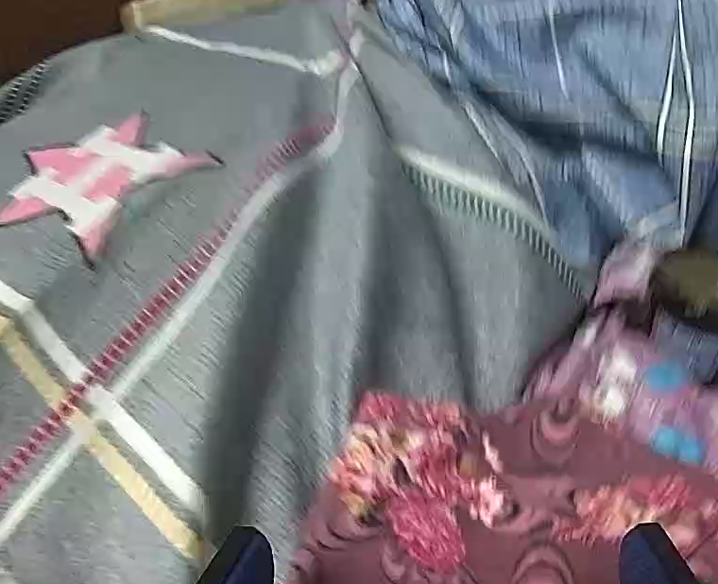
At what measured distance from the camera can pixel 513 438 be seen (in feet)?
0.66

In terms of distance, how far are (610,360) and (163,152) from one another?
0.742ft

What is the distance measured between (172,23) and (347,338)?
31.5 centimetres

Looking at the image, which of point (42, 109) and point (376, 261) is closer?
point (376, 261)

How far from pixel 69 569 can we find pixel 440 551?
0.11 meters

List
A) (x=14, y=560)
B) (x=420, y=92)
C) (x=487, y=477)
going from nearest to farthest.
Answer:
1. (x=14, y=560)
2. (x=487, y=477)
3. (x=420, y=92)

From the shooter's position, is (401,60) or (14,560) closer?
(14,560)

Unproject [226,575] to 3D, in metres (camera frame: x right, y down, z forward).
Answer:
(-0.023, 0.045, 0.087)

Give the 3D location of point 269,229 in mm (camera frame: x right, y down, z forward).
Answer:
(-34, -24, 224)

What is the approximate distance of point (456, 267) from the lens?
9.75 inches

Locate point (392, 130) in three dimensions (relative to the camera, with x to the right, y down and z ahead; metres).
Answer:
(0.015, -0.078, 0.279)

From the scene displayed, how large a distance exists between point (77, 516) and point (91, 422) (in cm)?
3.0

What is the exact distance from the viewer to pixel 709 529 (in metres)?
0.15

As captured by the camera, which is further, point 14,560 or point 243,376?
point 243,376

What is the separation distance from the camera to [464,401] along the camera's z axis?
0.22 meters

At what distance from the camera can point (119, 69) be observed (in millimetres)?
346

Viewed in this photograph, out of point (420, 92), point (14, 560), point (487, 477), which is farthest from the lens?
point (420, 92)

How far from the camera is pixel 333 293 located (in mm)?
218

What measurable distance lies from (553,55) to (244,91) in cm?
17.0

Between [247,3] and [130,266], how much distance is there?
285 millimetres

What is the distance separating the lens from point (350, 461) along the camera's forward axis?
173mm

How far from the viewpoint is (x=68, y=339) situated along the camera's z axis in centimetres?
18.7

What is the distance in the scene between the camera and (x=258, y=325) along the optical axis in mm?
200
